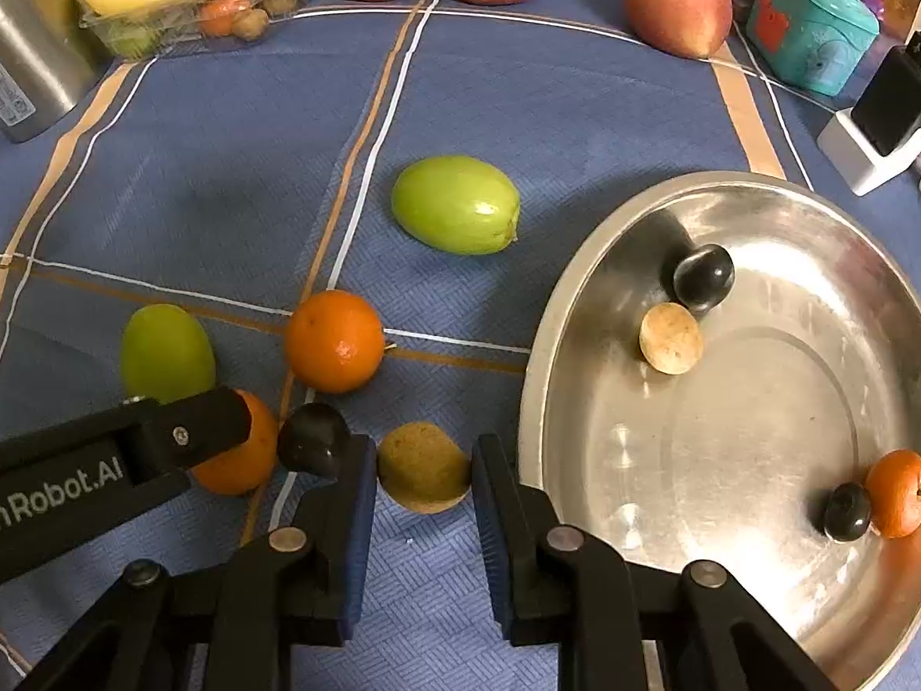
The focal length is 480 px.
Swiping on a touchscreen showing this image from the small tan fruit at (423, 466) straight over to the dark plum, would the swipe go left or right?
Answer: right
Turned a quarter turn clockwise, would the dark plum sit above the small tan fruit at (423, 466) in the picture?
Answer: no
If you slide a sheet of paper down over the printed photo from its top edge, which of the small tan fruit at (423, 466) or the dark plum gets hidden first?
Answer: the dark plum
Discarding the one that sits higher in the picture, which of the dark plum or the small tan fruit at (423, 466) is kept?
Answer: the small tan fruit
